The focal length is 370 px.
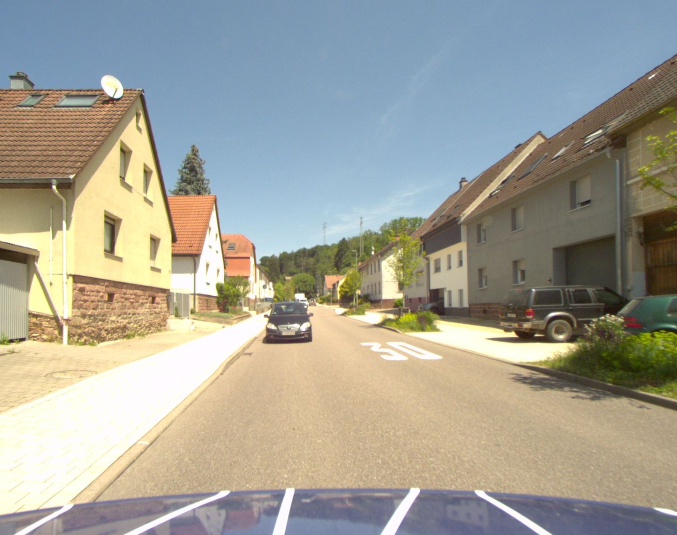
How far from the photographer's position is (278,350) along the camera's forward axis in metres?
12.3

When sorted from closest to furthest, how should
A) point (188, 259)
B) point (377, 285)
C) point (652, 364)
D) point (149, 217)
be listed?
point (652, 364)
point (149, 217)
point (188, 259)
point (377, 285)

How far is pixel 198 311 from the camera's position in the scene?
75.3 ft

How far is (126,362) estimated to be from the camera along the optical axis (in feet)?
26.6

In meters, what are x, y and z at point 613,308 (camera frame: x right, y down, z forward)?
(8.35, 1.38, 12.63)

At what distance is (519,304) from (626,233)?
5239mm

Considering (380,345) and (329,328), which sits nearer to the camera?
(380,345)

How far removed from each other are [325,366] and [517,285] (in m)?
15.4

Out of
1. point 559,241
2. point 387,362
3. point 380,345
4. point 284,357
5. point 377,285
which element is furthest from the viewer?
point 377,285

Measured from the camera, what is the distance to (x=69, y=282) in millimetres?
9266

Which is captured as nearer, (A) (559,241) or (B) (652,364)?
(B) (652,364)

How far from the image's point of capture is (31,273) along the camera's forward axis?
30.0ft

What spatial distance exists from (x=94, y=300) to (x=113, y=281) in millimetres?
1247

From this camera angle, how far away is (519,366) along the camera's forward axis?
904 centimetres

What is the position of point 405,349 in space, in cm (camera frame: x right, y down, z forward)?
(214, 277, 1250)

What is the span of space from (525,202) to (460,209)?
8407mm

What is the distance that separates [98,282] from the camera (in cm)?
1059

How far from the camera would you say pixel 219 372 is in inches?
319

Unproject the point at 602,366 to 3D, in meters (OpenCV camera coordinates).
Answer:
(4.55, 1.78, 7.02)

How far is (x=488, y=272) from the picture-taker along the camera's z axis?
23.9 meters

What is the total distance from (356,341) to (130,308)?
8.87 m

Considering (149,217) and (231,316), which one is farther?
(231,316)

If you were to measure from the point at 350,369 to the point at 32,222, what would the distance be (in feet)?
31.0
